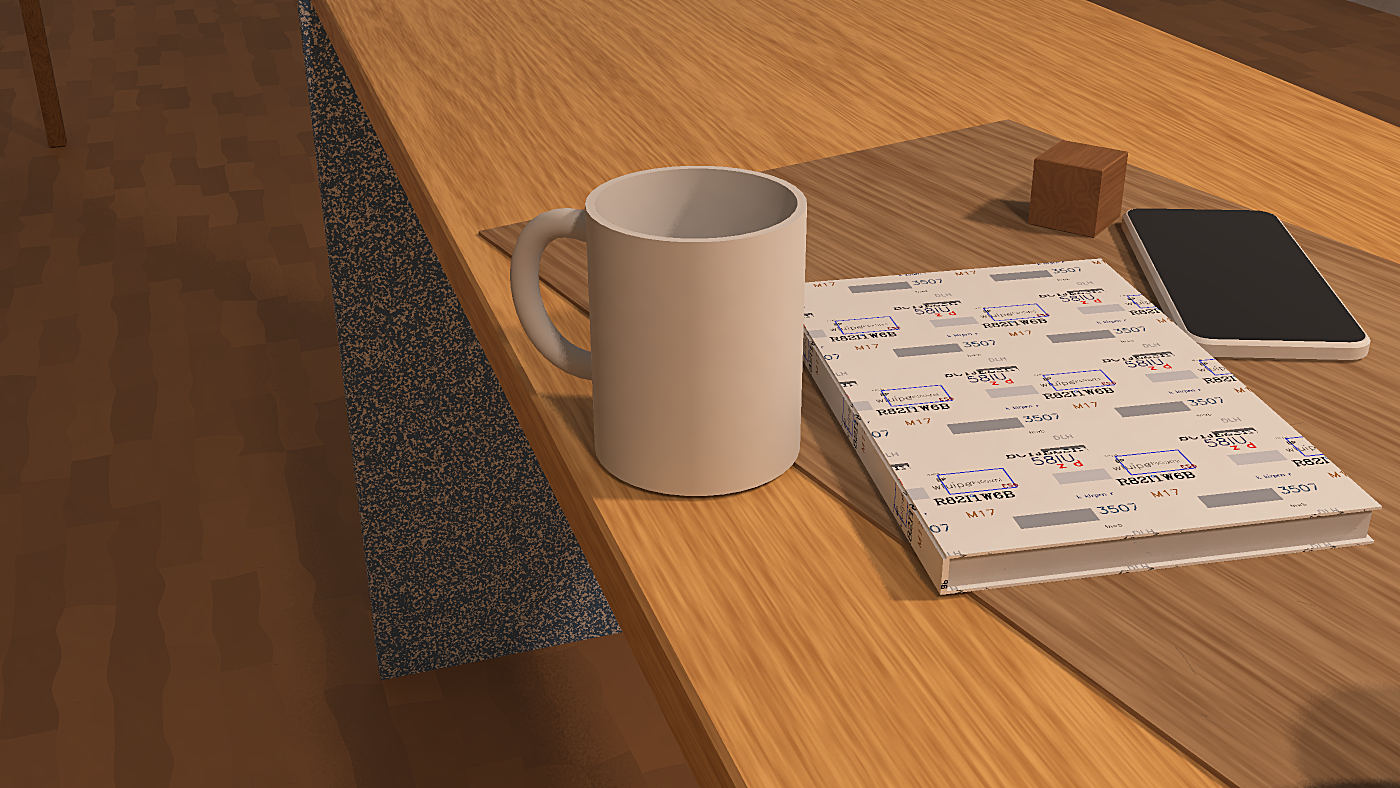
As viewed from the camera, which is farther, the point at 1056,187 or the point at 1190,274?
the point at 1056,187

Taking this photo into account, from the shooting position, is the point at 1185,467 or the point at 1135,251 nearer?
the point at 1185,467

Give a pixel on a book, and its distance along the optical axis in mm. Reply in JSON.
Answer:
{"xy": [1061, 429], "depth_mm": 516}

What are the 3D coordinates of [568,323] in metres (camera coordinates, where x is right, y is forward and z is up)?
(-0.054, 0.631, 0.029)

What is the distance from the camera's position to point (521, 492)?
4.976 feet

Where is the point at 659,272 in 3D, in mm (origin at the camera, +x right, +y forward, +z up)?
(-12, 471, 37)

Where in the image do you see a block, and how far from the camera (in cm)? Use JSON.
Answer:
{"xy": [1077, 188], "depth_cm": 70.2}

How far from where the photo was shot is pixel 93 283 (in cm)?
247.5

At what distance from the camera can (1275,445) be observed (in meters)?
0.506

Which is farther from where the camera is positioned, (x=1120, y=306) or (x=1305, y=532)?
(x=1120, y=306)

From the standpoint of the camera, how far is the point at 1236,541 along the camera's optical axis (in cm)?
46.9

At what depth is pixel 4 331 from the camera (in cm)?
231.3

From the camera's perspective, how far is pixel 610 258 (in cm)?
47.9

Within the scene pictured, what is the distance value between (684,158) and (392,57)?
282 millimetres

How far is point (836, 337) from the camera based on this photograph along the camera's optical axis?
0.581 m

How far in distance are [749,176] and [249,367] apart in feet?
5.920

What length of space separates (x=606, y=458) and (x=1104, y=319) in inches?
8.20

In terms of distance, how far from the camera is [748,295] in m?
0.476

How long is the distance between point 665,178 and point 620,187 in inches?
0.71
